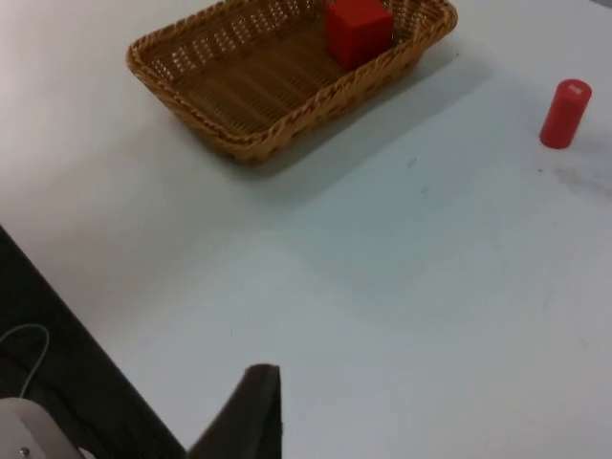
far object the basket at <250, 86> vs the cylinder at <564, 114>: The basket.
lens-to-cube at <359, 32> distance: 56.9 cm.
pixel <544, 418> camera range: 39.3 cm.
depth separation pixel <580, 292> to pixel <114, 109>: 15.6 cm.
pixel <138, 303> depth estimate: 46.0 cm.
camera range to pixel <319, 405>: 40.3 cm.
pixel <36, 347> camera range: 128.4 cm.
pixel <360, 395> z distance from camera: 40.7 cm.
